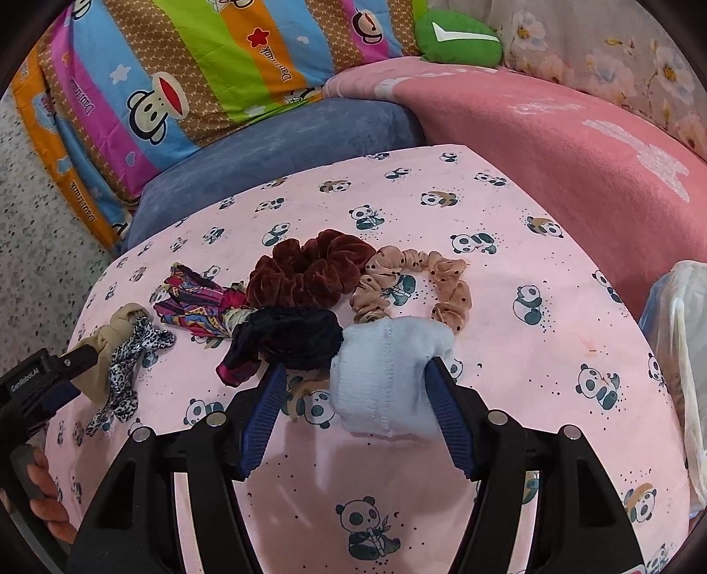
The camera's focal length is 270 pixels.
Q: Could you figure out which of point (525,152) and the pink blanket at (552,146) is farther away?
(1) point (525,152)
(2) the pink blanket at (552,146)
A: (1) point (525,152)
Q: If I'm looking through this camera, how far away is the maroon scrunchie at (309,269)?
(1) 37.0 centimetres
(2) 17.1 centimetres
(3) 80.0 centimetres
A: (2) 17.1 centimetres
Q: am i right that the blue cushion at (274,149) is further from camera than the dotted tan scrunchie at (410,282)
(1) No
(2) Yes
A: (2) Yes
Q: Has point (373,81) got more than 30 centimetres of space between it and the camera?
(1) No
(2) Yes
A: (2) Yes
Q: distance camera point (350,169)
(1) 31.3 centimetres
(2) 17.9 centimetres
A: (1) 31.3 centimetres
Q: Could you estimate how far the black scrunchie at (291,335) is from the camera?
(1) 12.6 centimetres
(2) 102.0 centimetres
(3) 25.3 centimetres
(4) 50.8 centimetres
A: (1) 12.6 centimetres
